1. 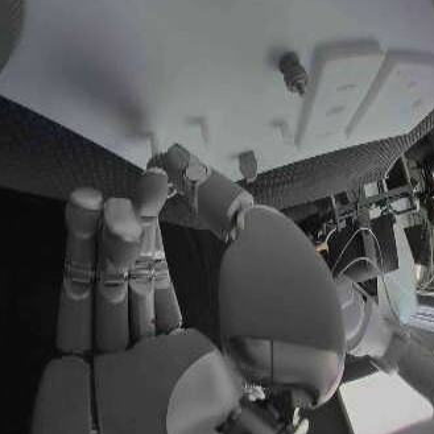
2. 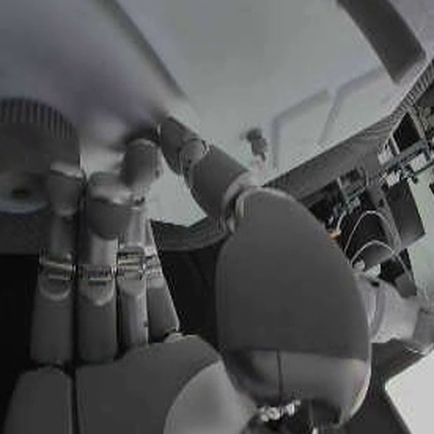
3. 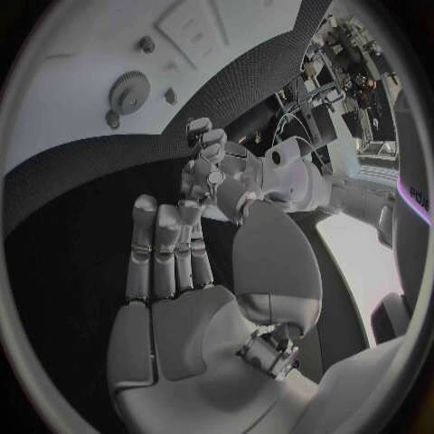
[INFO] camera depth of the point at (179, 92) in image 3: 19.0 centimeters
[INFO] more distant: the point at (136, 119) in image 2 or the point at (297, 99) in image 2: the point at (297, 99) in image 2
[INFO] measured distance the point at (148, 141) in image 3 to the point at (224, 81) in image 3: 23.6 centimeters
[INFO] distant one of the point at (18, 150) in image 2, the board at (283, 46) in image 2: the board at (283, 46) in image 2
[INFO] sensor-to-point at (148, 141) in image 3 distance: 28.3 centimeters
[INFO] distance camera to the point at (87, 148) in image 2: 10.1 centimeters
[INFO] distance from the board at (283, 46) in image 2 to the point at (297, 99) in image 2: 6.7 centimeters
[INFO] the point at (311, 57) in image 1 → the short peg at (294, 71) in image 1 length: 2.0 centimeters
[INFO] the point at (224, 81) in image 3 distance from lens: 23.5 centimeters
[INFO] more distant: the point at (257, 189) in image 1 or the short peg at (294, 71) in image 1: the point at (257, 189) in image 1
